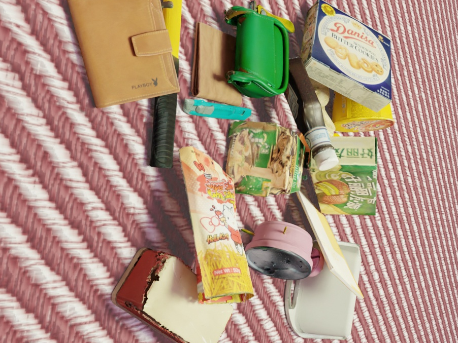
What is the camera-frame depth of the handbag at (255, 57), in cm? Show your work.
Edge pixels: (258, 5), (258, 98)
Real size parallel to the image plane ≈ 14.8 cm
Size in the image = 98 - 5 = 93 px
Focal length ≈ 470 px
Depth = focal length · real size / size in the image = 470 · 14.8 / 93 = 74.8 cm
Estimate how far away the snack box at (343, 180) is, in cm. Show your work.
Edge pixels: (343, 136), (343, 214)
Real size parallel to the image plane ≈ 14.7 cm
Size in the image = 214 - 136 = 78 px
Depth = focal length · real size / size in the image = 470 · 14.7 / 78 = 88.6 cm
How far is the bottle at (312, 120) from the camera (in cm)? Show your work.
Edge pixels: (289, 59), (331, 168)
Real size parallel to the image plane ≈ 19.5 cm
Size in the image = √((331 - 289)² + (168 - 59)²) = 117 px
Depth = focal length · real size / size in the image = 470 · 19.5 / 117 = 78.3 cm
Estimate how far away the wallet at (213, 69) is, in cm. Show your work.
Edge pixels: (219, 30), (216, 102)
Real size parallel to the image plane ≈ 11.3 cm
Size in the image = √((219 - 216)² + (102 - 30)²) = 72 px
Depth = focal length · real size / size in the image = 470 · 11.3 / 72 = 73.8 cm
